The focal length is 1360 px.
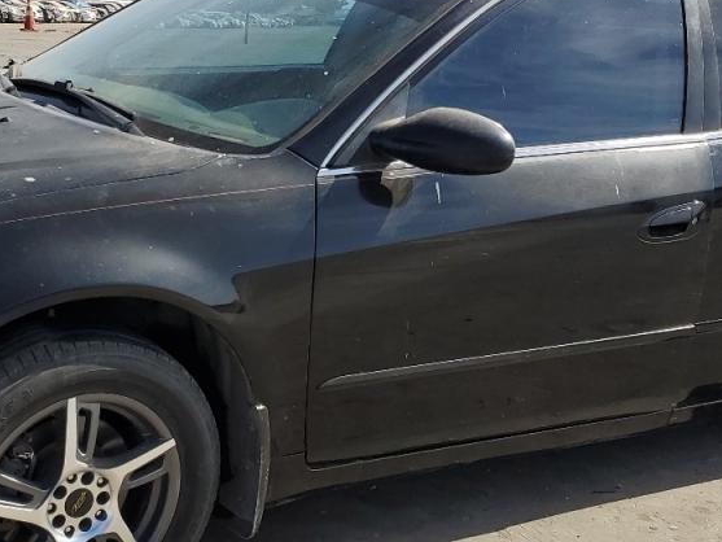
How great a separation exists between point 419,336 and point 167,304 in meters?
0.70

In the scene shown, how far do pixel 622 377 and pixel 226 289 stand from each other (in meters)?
1.34

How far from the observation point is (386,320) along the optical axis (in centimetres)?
338

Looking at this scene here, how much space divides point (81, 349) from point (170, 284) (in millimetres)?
251

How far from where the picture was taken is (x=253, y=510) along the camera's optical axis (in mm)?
3290

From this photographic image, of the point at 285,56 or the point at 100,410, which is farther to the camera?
the point at 285,56

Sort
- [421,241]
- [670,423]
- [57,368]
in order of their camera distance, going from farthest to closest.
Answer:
[670,423], [421,241], [57,368]

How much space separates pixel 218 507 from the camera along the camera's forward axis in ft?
11.5

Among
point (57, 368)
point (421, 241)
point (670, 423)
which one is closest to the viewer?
point (57, 368)

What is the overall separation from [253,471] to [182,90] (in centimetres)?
111

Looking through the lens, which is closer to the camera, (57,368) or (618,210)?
(57,368)

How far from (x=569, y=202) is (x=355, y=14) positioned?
0.78m

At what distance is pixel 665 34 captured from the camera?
4.03 metres

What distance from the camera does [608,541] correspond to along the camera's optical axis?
12.8 feet

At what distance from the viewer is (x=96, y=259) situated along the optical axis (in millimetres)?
2917

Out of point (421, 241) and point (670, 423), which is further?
point (670, 423)

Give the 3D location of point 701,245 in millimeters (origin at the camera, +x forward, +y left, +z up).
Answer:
(3916, -960, 73)

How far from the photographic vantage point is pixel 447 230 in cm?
342

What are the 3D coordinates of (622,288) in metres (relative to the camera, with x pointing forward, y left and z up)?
(3.78, -0.71, -0.05)

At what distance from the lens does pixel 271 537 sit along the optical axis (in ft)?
12.3

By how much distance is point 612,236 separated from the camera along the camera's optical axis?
372 cm

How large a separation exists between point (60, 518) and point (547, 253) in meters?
1.44

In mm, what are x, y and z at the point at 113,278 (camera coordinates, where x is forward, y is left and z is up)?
(2925, 539, -16)
